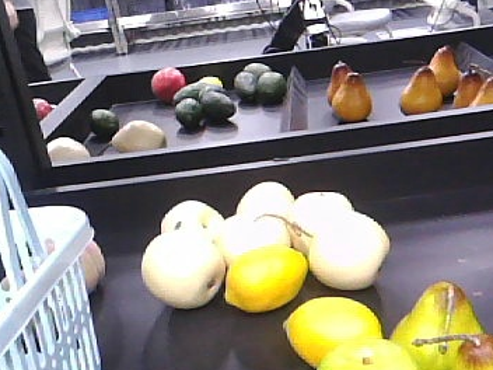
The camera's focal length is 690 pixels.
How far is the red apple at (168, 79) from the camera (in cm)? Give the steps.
True size ≈ 8.0 cm
Opposite edges: (155, 97), (176, 69)
Size in pixels = √((176 − 155)² + (97 − 69)²) = 35 px
Distance = focal length × true size / size in pixels = 690 × 8.0 / 35 = 157.7 cm
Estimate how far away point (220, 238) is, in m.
0.751
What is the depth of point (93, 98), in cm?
151.4
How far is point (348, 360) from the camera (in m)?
0.493
